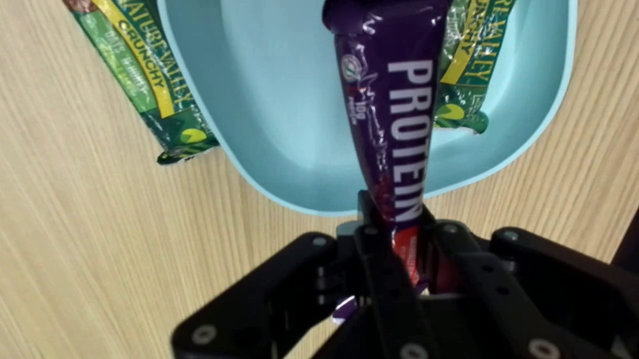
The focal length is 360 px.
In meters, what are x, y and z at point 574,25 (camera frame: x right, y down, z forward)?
(0.116, -0.069, 0.168)

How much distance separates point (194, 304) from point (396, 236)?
247mm

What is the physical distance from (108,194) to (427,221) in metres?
0.230

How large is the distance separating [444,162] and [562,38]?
90mm

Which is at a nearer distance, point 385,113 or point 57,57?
point 385,113

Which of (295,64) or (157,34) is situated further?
(295,64)

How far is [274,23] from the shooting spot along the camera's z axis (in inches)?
7.88

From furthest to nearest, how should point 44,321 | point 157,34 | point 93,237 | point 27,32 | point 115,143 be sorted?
1. point 44,321
2. point 93,237
3. point 115,143
4. point 27,32
5. point 157,34

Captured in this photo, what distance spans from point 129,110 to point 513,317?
234 millimetres

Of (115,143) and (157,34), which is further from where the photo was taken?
(115,143)

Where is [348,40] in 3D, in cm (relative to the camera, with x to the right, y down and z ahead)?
(0.7, -3.6, 9.8)

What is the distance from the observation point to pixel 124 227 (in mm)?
278

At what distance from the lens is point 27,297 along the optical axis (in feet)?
1.052

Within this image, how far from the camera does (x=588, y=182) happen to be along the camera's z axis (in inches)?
9.68

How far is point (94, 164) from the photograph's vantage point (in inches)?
9.86

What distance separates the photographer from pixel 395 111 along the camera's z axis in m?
0.107

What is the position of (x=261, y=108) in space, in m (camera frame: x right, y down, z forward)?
(-0.038, -0.041, 0.226)

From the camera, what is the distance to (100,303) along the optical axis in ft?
1.056

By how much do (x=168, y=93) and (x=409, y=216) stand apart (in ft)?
0.481

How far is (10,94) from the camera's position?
227 mm

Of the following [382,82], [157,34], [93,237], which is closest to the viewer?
[382,82]

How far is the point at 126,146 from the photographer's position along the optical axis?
0.796 feet

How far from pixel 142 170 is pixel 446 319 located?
0.230 metres
